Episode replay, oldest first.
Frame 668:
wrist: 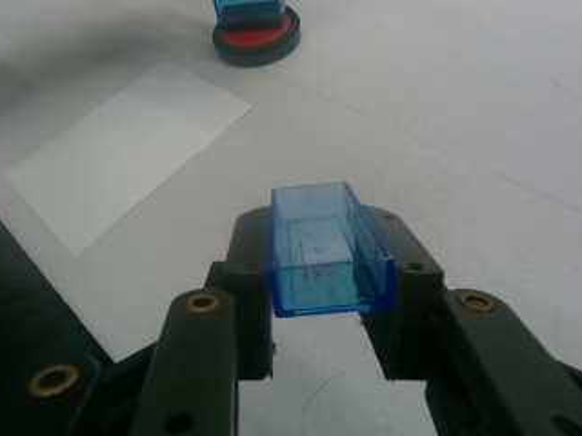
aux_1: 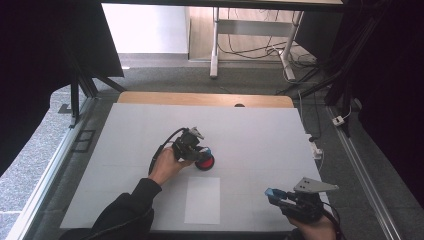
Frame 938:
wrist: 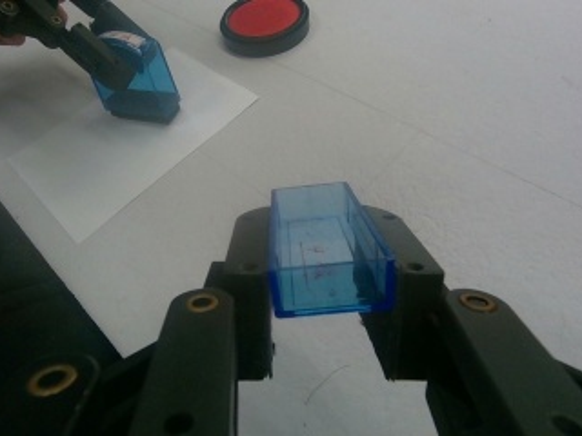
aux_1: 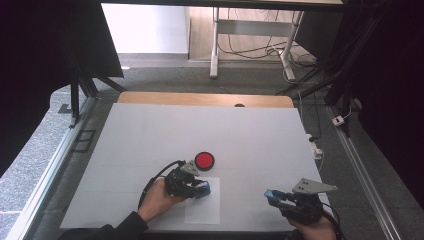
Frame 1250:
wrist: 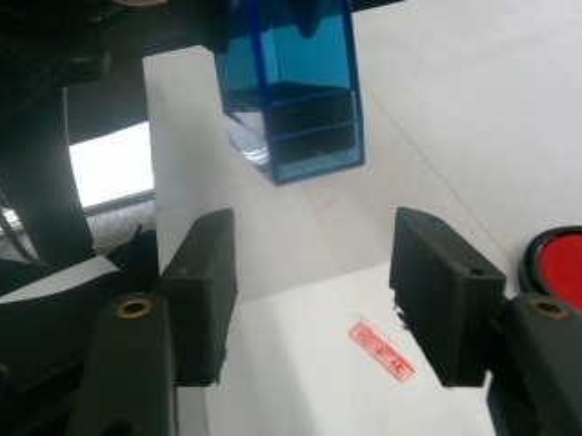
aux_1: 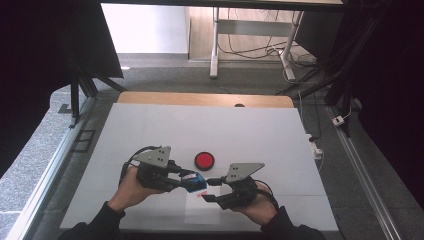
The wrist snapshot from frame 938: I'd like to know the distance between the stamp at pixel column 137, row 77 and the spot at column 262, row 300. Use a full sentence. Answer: From the stamp at pixel column 137, row 77 to the spot at column 262, row 300 it is 21.2 cm.
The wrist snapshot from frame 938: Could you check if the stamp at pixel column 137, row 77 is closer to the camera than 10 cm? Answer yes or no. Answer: no
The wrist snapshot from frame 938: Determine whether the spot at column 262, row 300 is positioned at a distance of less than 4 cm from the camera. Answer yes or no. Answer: no
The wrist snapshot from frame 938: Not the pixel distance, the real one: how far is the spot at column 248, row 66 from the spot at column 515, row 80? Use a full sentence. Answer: Taking depth into account, the spot at column 248, row 66 and the spot at column 515, row 80 are 17.7 cm apart.
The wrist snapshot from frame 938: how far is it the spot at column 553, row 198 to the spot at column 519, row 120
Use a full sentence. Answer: Measured in 3D, the distance from the spot at column 553, row 198 to the spot at column 519, row 120 is 5.5 cm.
